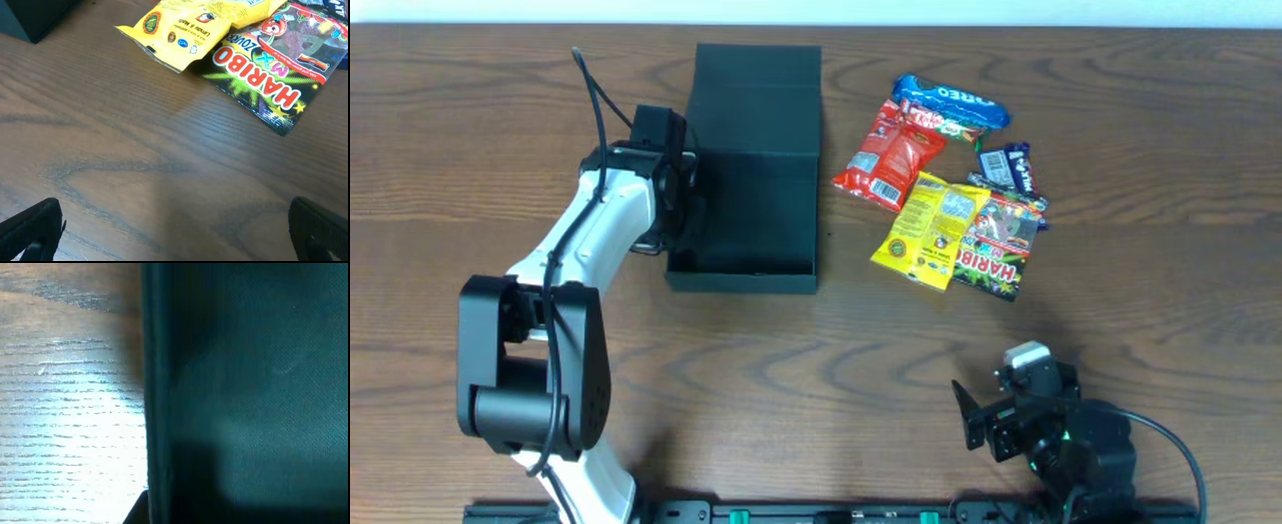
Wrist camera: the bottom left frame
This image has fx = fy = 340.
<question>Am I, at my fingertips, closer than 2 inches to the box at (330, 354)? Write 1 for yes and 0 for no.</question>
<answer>0</answer>
